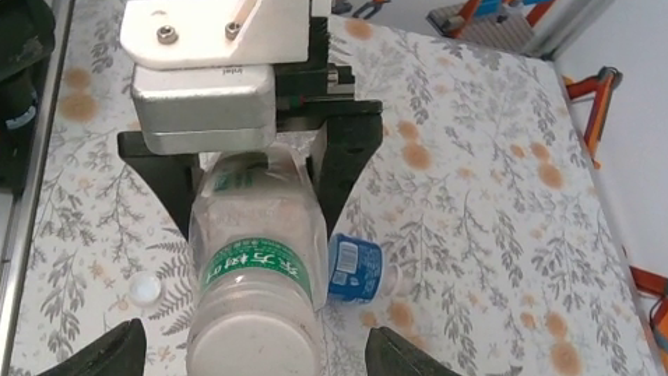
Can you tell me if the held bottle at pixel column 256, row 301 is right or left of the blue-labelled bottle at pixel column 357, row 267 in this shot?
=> left
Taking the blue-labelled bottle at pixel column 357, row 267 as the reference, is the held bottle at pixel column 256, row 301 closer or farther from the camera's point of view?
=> closer
